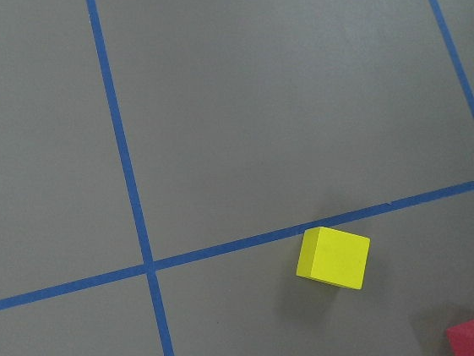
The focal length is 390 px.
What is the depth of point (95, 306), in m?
0.400
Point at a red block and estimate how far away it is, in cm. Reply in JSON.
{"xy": [461, 333], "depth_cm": 38.9}
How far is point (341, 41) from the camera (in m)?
0.453
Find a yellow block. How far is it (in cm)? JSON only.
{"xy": [334, 254], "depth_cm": 36.7}
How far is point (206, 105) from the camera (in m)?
0.436
